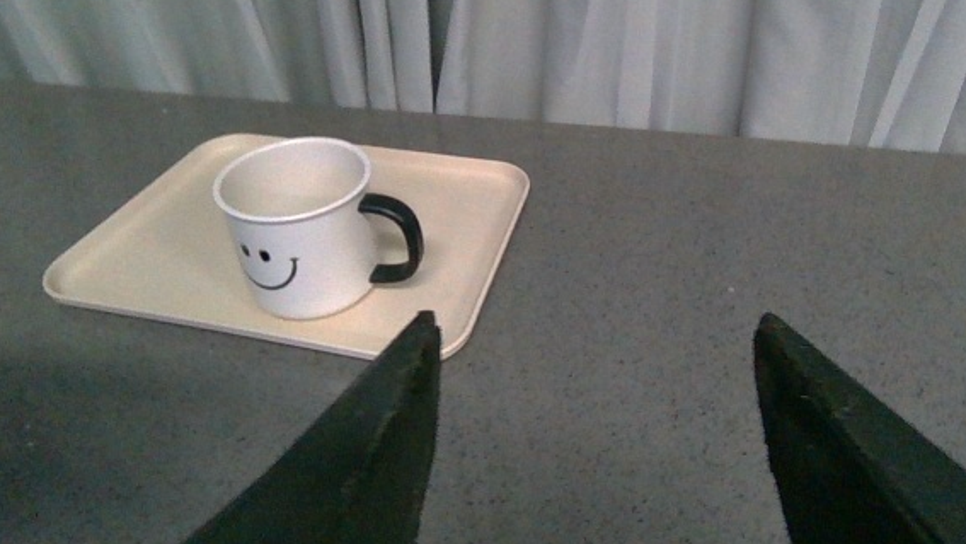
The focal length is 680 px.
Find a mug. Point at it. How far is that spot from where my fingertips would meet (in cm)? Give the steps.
Where the fingertips would meet: at (595, 333), depth ≈ 10.0 cm
Mug: at (293, 196), depth ≈ 47.4 cm
Forward = object depth − fingertip depth = 47.4 − 10.0 = 37.4 cm
Right of the fingertips ≈ -18.2 cm
Down from the fingertips ≈ -1.1 cm
Total distance = √(forward² + right² + down²) = √(37.4² + (-18.2)² + (-1.1)²) = 41.6 cm
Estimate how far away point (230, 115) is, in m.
0.711
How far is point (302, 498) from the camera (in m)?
0.063
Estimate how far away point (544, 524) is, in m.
0.325
